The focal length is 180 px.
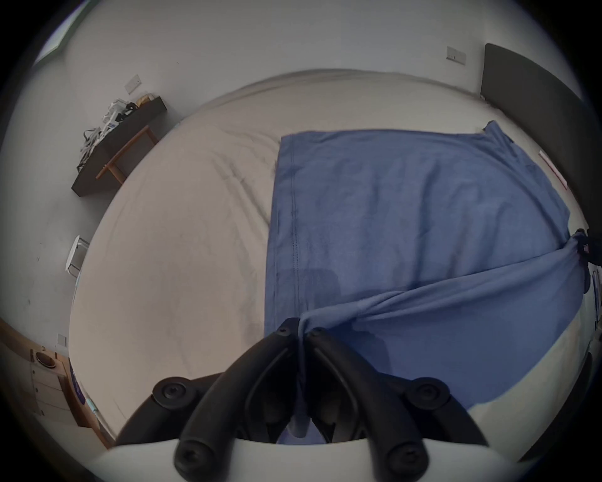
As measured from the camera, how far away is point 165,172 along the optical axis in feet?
1.123

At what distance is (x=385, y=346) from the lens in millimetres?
108

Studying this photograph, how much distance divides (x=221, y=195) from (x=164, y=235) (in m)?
0.108

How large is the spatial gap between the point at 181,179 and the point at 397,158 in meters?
0.387

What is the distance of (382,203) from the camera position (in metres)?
0.177

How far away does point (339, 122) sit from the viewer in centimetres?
29.0

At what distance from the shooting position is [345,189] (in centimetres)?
19.4

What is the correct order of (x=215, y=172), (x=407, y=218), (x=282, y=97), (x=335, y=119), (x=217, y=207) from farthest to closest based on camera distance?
(x=282, y=97), (x=335, y=119), (x=215, y=172), (x=217, y=207), (x=407, y=218)

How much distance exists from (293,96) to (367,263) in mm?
581

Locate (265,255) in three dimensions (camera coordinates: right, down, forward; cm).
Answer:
(-3.4, 1.3, 16.8)

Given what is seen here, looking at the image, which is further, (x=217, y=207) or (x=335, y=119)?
(x=335, y=119)

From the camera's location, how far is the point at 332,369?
63 mm

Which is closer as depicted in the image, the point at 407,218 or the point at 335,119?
the point at 407,218

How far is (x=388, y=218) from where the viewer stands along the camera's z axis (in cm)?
16.6

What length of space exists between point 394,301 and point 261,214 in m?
0.158

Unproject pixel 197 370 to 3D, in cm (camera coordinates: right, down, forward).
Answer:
(-9.7, 12.0, 11.8)

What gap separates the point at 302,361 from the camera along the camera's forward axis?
0.284ft

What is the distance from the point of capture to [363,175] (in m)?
0.203

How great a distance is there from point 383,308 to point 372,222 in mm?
85

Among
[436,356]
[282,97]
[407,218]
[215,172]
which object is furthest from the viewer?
[282,97]

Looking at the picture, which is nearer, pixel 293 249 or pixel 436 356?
pixel 436 356

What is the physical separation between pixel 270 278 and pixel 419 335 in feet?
0.444

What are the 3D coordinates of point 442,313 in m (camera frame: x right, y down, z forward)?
(0.114, 0.058, 0.107)
